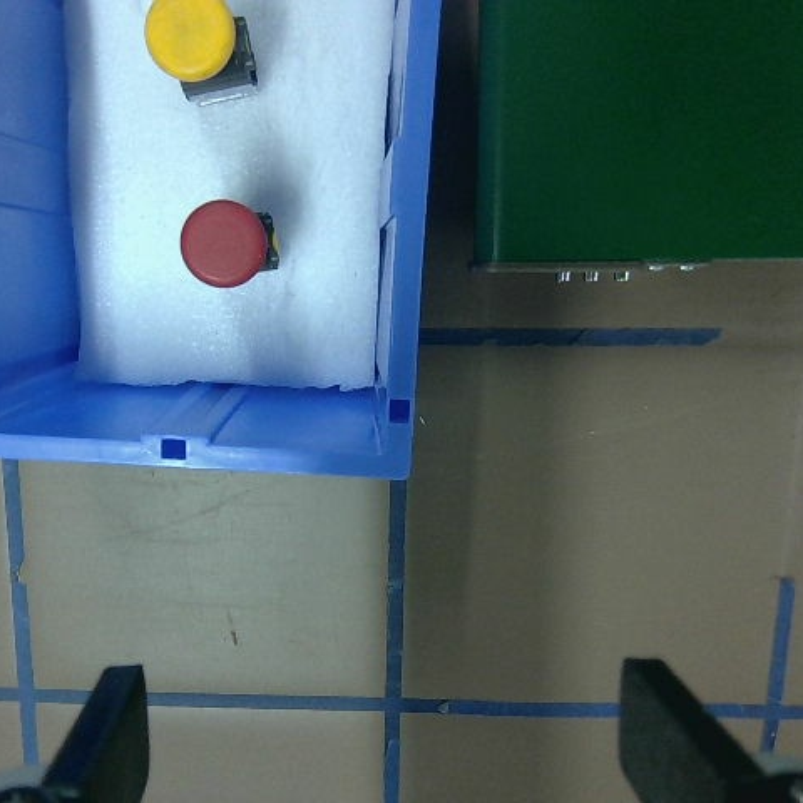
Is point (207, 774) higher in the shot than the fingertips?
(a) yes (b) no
b
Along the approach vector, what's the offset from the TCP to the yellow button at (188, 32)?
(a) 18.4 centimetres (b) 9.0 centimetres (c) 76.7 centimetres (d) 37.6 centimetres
a
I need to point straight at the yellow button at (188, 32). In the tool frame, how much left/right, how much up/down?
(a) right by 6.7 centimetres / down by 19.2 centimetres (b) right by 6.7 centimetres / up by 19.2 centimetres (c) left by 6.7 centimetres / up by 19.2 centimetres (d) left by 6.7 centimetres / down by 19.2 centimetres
c
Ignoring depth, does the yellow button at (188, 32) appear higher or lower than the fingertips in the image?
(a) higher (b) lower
a
